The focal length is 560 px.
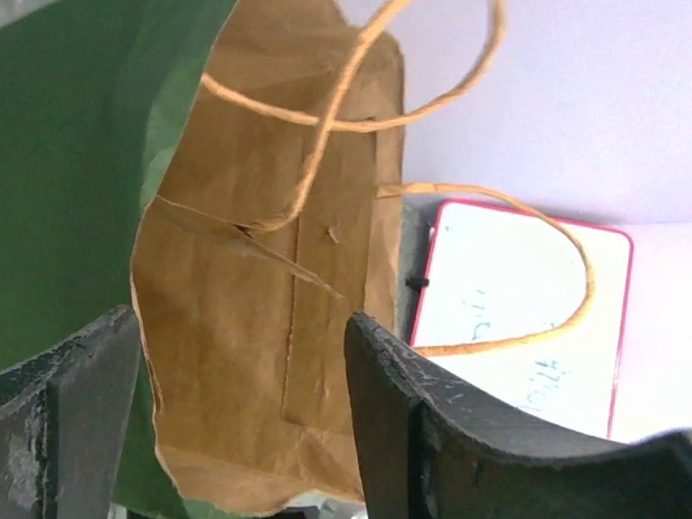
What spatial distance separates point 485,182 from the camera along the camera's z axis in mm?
887

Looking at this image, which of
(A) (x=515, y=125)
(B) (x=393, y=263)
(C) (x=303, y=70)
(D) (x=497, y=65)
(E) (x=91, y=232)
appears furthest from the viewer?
(A) (x=515, y=125)

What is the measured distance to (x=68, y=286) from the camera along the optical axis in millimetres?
194

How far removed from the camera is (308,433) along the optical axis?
10.45 inches

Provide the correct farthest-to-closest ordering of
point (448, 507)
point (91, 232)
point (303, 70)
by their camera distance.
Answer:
point (303, 70) > point (91, 232) > point (448, 507)

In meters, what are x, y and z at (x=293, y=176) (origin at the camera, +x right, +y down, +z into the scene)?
(-0.028, -0.044, 0.296)

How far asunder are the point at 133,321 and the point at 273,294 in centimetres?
15.4

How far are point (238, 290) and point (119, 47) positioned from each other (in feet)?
0.455

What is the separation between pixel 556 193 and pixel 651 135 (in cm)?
18.9

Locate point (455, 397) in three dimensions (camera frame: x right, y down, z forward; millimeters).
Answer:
(17, 21, 91)

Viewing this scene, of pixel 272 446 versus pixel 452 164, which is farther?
pixel 452 164

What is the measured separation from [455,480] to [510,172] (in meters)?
0.821

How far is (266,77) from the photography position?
0.962ft

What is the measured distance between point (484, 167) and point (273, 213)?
1.977ft

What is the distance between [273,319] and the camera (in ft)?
0.941

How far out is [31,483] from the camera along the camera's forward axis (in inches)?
2.98

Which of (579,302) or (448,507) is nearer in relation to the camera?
(448,507)

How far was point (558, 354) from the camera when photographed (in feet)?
2.904

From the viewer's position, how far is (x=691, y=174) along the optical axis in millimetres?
769

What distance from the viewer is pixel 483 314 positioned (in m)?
0.914

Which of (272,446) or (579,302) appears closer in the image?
(272,446)

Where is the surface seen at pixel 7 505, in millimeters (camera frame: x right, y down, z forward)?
(-44, 32, 68)

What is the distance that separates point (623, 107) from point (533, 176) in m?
0.196
